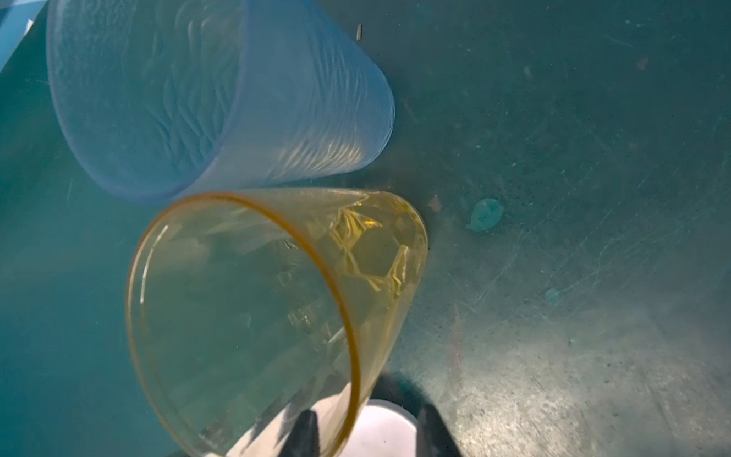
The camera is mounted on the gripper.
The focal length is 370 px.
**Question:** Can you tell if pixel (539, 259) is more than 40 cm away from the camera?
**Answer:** no

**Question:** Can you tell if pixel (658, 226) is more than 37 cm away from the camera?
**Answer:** no

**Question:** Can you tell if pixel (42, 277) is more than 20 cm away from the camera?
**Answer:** yes

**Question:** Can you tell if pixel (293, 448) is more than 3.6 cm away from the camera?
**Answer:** yes

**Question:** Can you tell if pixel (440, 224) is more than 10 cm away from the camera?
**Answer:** yes

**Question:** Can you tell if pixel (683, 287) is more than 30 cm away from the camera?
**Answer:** no

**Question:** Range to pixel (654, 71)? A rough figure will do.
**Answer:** Estimated at 18 cm.

